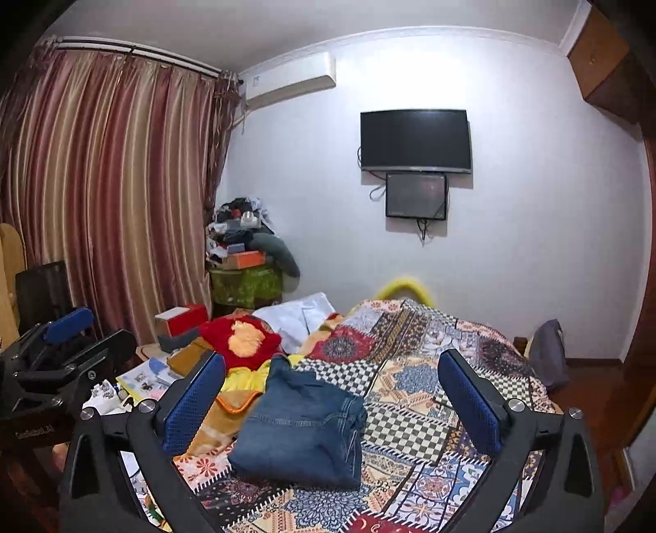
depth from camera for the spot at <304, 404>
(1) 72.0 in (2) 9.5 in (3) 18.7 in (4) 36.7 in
3

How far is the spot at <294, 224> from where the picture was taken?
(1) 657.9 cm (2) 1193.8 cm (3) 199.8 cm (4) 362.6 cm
3

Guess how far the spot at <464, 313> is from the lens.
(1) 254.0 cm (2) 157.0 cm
2

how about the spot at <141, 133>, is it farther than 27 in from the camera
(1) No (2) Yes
2

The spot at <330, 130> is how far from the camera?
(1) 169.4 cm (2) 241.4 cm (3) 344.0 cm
1

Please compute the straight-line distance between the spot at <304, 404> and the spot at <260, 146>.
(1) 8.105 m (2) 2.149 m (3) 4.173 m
2

